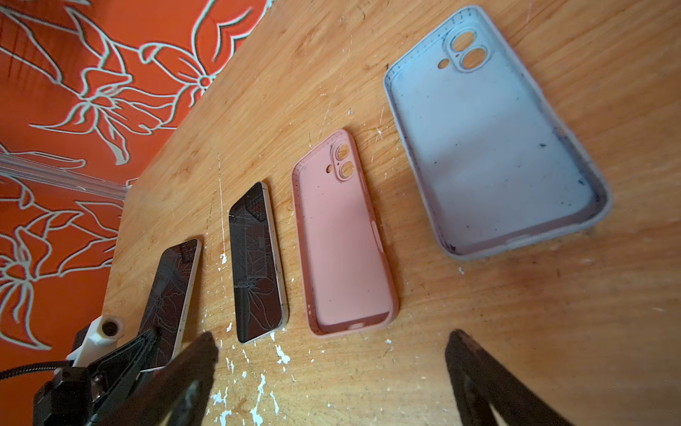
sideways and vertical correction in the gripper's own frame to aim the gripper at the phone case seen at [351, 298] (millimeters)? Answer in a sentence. Move 15 mm right and 46 mm down.
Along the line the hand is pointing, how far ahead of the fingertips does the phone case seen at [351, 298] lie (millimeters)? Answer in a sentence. It's 65 mm.
